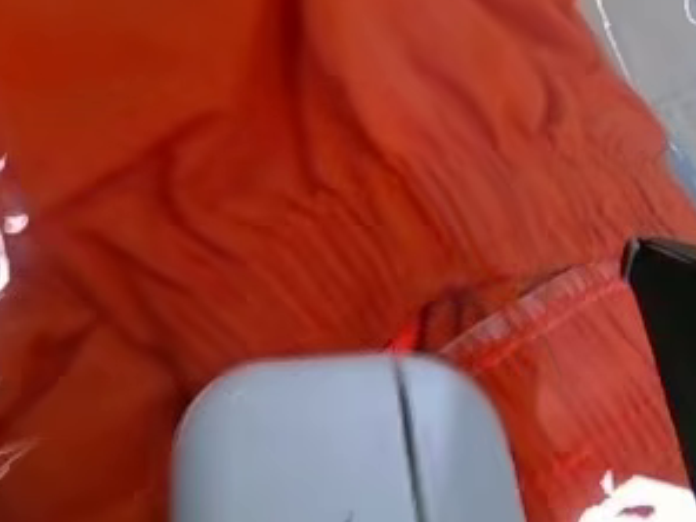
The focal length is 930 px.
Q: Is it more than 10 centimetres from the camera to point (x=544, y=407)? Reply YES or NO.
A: YES
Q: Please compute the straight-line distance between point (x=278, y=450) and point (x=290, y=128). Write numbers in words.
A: Seven centimetres
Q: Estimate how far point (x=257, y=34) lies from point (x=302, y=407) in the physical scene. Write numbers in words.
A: Eight centimetres
